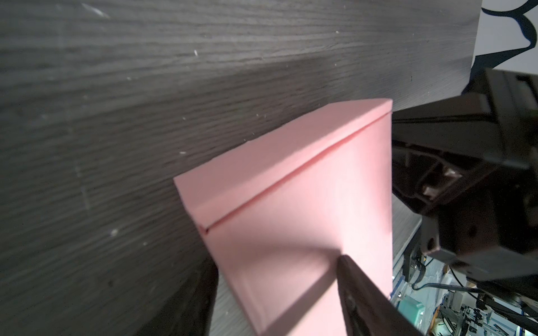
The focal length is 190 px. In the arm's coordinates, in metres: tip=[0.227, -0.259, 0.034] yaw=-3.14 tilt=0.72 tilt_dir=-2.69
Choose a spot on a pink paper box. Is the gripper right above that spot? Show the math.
Pink paper box: pixel (286, 214)
Going straight down, the gripper lands at: (274, 268)
Gap right in the image ≈ -0.008 m (measured in the arm's xy plane; from this camera angle, the point appears right of the landing spot)
Gap up in the image ≈ 0.036 m
Image right, in the arm's axes = (cos(yaw), sin(yaw)) = (cos(-3.14), sin(-3.14)) = (-1.000, -0.002)
Image up, in the arm's axes = (-sin(yaw), cos(yaw)) = (0.002, -1.000)
Move = gap right × image right + gap up × image up = -0.008 × (-1.000, -0.002) + 0.036 × (0.002, -1.000) = (0.008, -0.036) m
Goal = tip + move = (0.227, -0.259) + (0.008, -0.036) = (0.235, -0.295) m
Length of the move = √(0.008² + (-0.036)²) = 0.037 m
Lined up (within 0.02 m)? 0.037 ≥ 0.02, so no
